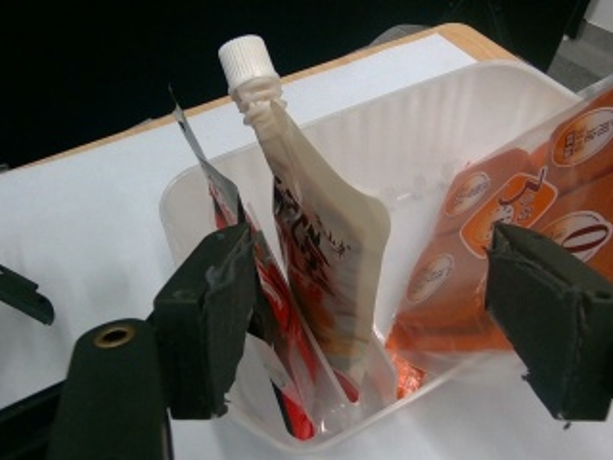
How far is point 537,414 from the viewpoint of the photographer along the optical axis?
212 mm

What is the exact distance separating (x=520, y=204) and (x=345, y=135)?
105 mm

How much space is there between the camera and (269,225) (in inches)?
10.37

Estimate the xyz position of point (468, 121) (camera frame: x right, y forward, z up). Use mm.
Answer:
(114, 285, 76)

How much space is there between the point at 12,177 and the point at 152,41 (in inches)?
28.87

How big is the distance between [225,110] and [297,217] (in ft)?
0.937

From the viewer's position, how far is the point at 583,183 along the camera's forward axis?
171 mm

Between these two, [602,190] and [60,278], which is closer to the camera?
[602,190]

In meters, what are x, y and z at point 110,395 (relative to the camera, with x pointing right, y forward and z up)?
(-0.026, 0.056, -0.022)

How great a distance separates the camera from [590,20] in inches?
57.40

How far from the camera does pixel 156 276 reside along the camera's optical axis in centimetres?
29.5

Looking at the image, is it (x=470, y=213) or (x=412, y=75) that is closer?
(x=470, y=213)

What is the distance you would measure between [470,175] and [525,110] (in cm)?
5.6

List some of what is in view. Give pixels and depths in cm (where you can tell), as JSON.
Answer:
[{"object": "red pouch", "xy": [261, 278]}, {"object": "orange bag", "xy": [600, 163], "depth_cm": 17.0}, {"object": "spouted pouch", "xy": [324, 230], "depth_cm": 12.4}]

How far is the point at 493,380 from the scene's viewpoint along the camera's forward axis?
225 millimetres

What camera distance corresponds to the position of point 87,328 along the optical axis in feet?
0.908

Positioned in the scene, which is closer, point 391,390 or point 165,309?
point 165,309

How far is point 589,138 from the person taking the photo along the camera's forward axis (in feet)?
0.613
